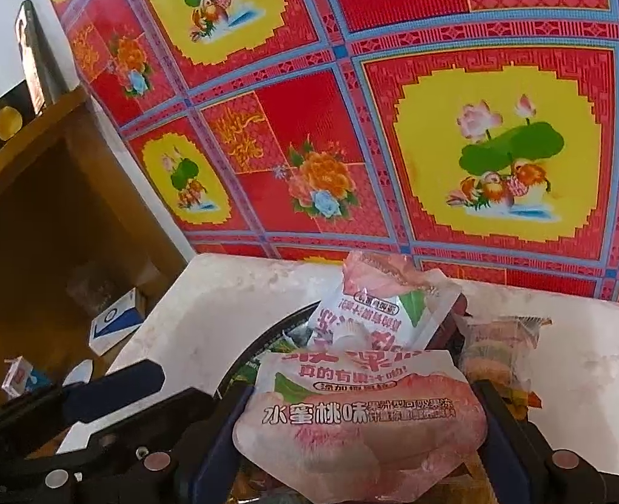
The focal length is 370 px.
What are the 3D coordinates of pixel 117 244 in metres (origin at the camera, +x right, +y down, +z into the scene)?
(-0.278, -0.016, 0.490)

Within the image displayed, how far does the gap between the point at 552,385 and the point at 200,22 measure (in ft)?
0.995

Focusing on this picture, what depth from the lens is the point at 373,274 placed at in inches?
7.63

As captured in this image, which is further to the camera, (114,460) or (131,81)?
(131,81)

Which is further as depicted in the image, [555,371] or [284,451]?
[555,371]

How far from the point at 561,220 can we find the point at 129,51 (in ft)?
1.144

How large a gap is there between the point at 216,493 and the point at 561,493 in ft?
0.265

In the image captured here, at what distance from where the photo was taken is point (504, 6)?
0.398 feet

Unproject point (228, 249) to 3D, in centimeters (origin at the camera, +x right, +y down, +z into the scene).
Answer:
(-8.9, -0.3, 40.7)

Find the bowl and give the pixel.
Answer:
(242, 367)

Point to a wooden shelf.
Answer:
[30, 245]

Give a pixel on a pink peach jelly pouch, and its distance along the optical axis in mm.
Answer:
[364,427], 94 mm

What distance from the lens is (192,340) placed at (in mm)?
293

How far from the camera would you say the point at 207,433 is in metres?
0.085

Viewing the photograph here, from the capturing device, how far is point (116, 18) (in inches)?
9.40

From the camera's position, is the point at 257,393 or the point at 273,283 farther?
the point at 273,283

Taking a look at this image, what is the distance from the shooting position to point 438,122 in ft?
0.602

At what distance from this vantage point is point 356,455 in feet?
0.302

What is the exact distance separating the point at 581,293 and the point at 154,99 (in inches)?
14.53

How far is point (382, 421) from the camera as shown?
95 millimetres
